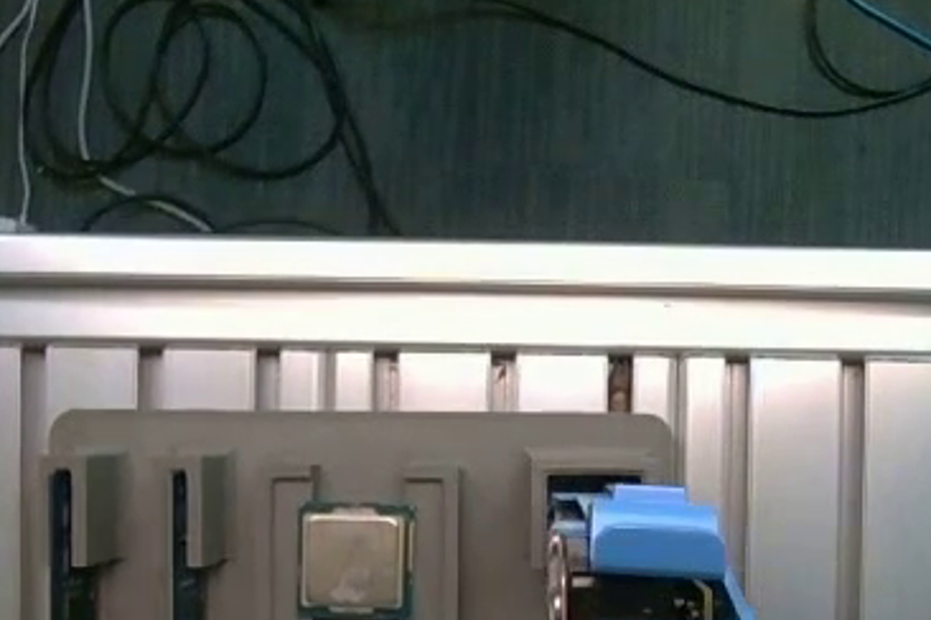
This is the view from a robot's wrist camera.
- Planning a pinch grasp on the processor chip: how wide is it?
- 0.04m
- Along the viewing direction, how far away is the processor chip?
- 0.32m
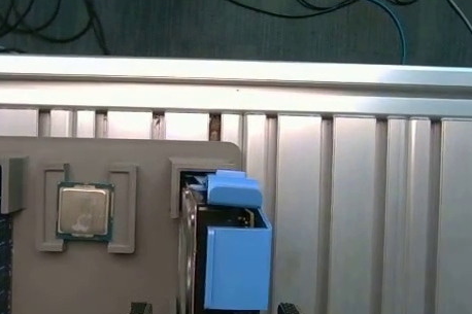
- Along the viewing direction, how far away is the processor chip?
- 0.27m
